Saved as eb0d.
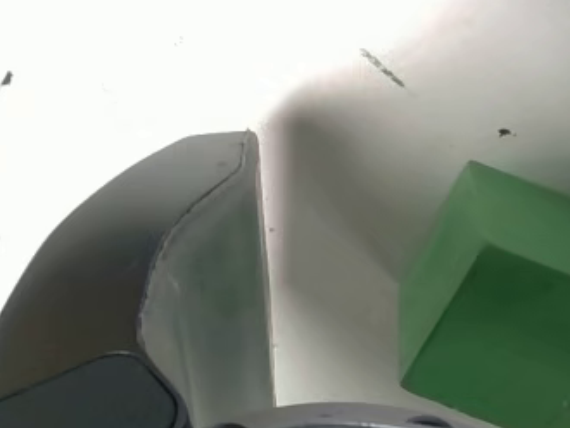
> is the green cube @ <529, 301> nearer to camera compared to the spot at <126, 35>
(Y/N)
Y
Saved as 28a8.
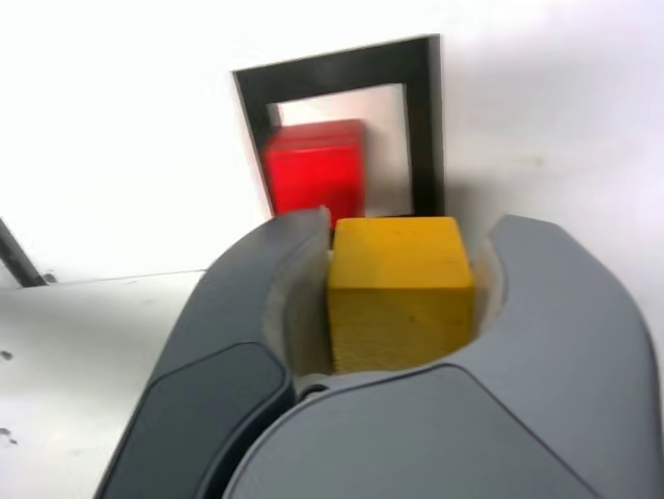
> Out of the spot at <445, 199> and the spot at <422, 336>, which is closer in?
spot at <422, 336>
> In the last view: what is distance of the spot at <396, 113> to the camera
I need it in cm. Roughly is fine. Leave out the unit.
20
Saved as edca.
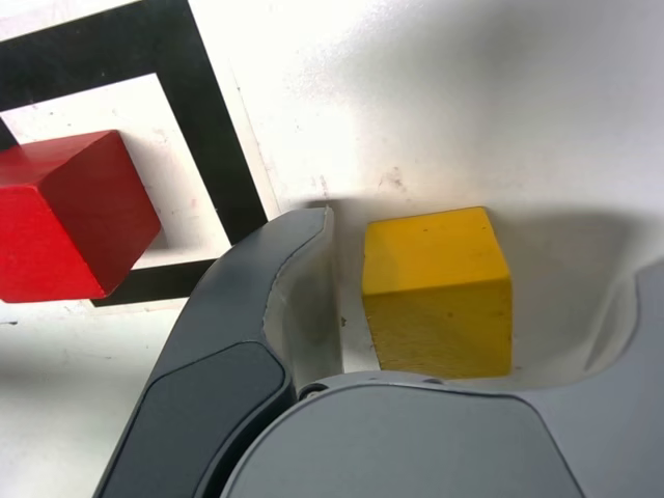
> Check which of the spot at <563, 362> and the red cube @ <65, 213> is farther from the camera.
spot at <563, 362>
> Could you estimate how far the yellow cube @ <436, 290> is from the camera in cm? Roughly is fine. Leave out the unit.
11
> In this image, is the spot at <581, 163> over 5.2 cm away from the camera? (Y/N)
Y
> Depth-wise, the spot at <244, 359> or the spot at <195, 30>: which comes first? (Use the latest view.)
spot at <244, 359>
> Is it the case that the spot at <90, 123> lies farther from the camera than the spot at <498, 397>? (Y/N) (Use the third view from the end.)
Y
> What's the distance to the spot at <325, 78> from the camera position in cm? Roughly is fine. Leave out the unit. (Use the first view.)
16
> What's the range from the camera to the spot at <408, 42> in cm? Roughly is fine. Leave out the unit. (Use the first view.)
15
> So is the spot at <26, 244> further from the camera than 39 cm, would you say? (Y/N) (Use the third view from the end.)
N
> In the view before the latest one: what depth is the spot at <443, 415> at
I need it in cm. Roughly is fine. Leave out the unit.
6
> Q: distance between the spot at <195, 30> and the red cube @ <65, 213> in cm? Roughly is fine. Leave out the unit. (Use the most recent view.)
6
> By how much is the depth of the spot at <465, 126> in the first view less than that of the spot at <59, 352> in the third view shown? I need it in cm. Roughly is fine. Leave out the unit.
5
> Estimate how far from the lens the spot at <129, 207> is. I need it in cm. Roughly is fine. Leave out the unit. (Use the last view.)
14
